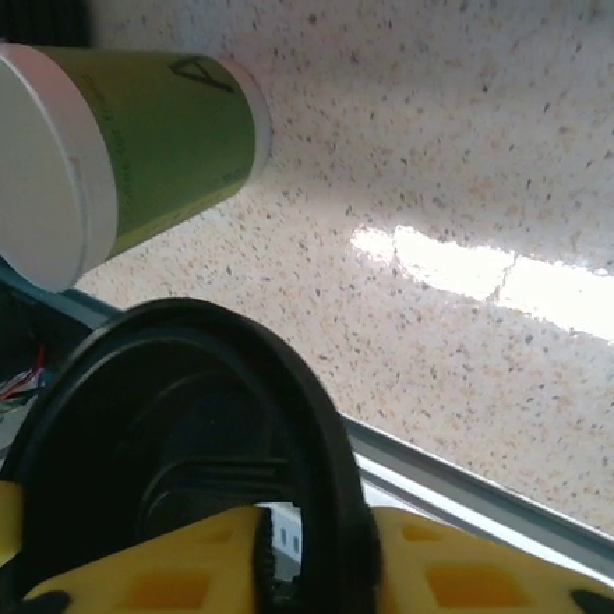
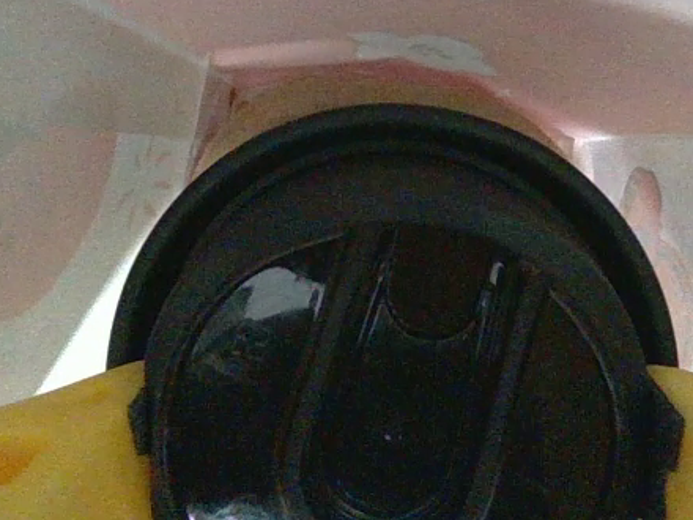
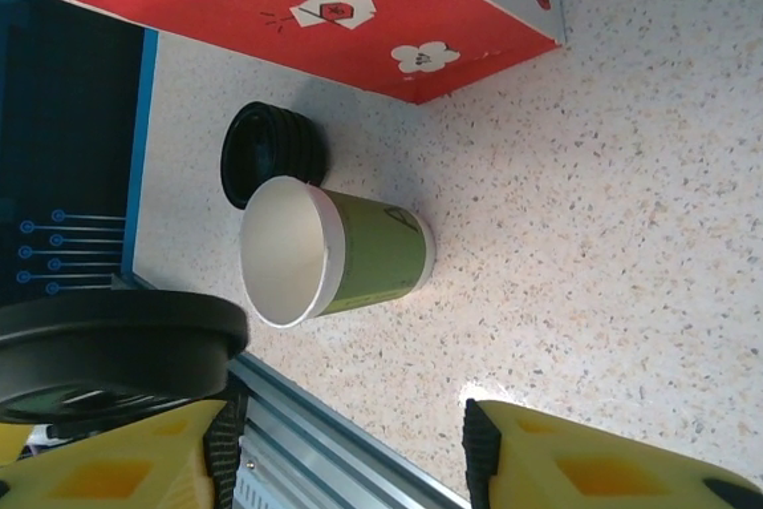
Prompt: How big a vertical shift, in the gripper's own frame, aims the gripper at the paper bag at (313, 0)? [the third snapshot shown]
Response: 2.4 inches up

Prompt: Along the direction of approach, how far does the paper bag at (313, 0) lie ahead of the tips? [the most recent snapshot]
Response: 7.4 inches

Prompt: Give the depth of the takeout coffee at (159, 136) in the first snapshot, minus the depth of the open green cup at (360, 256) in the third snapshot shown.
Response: -3.9 inches

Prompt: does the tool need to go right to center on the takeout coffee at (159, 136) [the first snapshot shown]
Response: no

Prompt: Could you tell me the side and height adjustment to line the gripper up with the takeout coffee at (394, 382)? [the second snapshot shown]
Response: 0.0 inches left, 0.4 inches up

